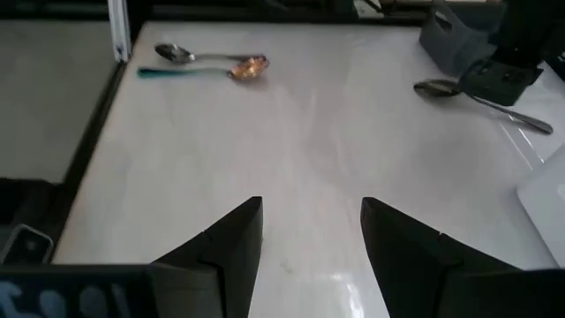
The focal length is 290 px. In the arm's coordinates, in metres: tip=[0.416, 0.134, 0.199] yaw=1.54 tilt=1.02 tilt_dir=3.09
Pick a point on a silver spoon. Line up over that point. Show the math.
Silver spoon: pixel (168, 49)
Where the gripper would land: (292, 311)
Gap right in the picture ~ -0.191 m
Gap up in the picture ~ 0.354 m
Picture right, in the arm's axes = (cos(yaw), sin(yaw)) = (cos(1.54), sin(1.54)) = (0.031, 1.000)
Picture up, in the arm's axes = (-sin(yaw), cos(yaw)) = (-1.000, 0.031)
Move = gap right * picture right + gap up * picture up = -0.191 * (0.031, 1.000) + 0.354 * (-1.000, 0.031) = (-0.360, -0.180) m
New position = tip + move = (0.416, 0.134) + (-0.360, -0.180) = (0.056, -0.046) m
Length of the move = sqrt((-0.360)**2 + (-0.180)**2) = 0.402 m
Lined up before moving (within 0.02 m)? 0.402 >= 0.02, so no
